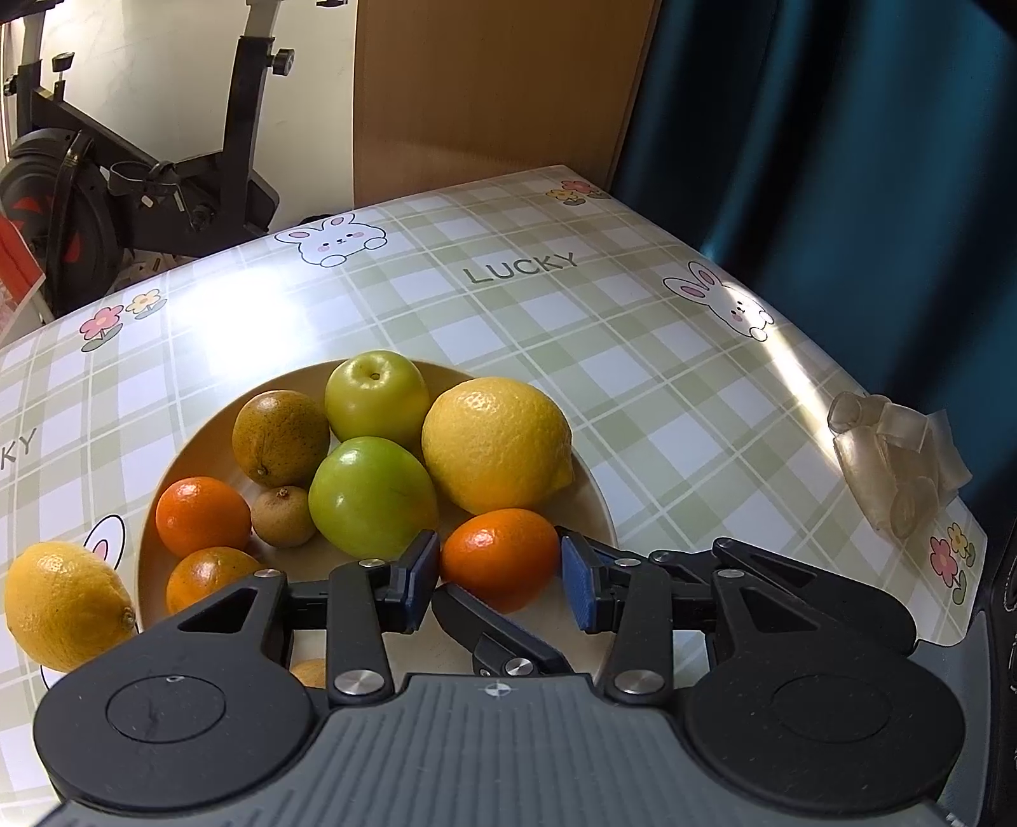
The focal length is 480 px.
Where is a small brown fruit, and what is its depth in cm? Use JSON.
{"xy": [283, 515], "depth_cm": 15.9}
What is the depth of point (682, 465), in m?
0.23
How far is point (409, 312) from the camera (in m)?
0.28
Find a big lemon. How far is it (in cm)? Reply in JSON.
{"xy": [496, 446], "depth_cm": 16.4}
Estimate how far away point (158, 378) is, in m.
0.22
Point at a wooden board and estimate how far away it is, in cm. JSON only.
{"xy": [496, 89], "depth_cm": 40.5}
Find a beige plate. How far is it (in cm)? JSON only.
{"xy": [191, 438], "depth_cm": 17.2}
